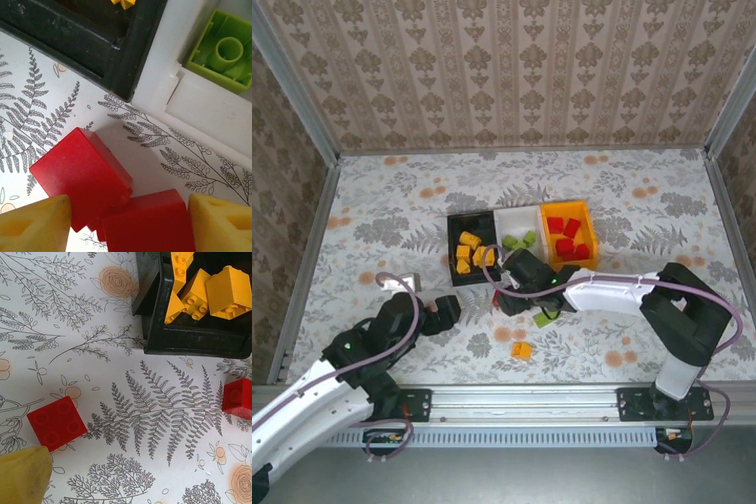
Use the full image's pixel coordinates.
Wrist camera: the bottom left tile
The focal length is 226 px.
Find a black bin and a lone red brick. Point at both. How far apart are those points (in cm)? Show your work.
Black bin: pixel (203, 343), depth ≈ 21.8 cm
Lone red brick: pixel (57, 422), depth ≈ 16.1 cm
Gap across the image ≈ 13.2 cm
Depth gap = 21.8 − 16.1 = 5.7 cm
Straight-line distance = √(gap across the image² + depth gap²) = √(13.2² + 5.7²) = 14.4 cm
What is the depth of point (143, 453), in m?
0.200
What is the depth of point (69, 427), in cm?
16.3
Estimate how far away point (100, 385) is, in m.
0.203
